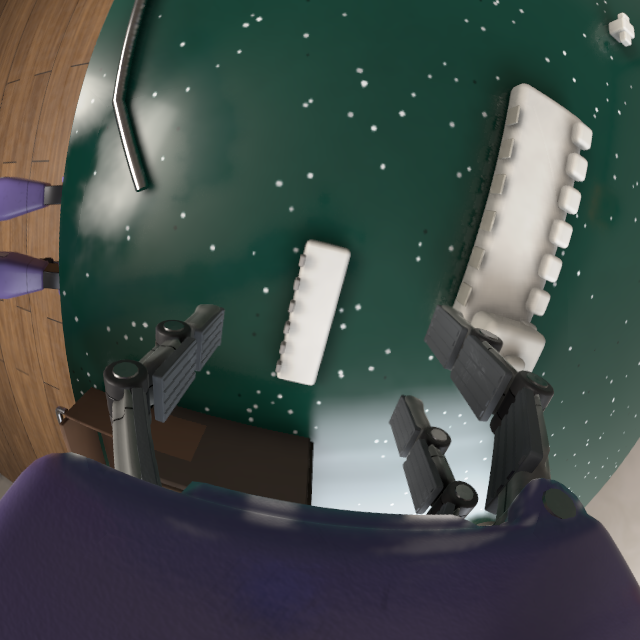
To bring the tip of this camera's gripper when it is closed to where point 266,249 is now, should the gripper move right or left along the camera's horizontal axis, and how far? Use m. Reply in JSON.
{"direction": "left", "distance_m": 0.055}

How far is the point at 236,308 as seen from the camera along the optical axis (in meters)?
0.340

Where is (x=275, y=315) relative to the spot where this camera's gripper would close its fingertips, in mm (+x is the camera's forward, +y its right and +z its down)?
(196, -48, -24)

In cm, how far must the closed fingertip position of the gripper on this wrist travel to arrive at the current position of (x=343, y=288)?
19.3

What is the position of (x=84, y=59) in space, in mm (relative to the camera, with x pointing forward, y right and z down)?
(730, -993, -1098)

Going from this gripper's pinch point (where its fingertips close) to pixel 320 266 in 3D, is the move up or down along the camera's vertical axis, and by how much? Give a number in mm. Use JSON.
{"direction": "up", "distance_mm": 71}

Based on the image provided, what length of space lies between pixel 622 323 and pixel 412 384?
380 millimetres

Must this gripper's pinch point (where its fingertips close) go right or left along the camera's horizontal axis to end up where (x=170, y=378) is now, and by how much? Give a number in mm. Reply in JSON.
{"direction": "left", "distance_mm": 49}

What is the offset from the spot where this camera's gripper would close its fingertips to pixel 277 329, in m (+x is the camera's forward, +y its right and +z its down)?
(0.203, -0.047, -0.008)

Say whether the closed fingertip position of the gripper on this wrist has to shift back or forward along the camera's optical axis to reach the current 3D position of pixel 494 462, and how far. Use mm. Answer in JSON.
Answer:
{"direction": "back", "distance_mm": 76}

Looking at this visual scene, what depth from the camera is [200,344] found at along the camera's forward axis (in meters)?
0.124

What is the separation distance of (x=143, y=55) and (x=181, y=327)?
355mm

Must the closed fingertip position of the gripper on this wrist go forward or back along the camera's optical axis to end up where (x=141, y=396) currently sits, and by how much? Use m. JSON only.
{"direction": "back", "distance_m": 0.068}

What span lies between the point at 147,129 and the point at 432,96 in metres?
0.304

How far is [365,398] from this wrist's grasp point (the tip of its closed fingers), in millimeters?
255

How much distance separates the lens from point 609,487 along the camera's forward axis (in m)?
1.331

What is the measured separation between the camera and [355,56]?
0.239 metres

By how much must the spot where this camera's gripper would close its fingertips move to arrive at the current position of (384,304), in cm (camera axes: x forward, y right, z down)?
(19.1, 7.0, -3.5)

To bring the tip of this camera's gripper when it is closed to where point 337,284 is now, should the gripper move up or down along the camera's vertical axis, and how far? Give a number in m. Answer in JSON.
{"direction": "up", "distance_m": 0.054}

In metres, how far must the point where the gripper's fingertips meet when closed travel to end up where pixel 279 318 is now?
0.204
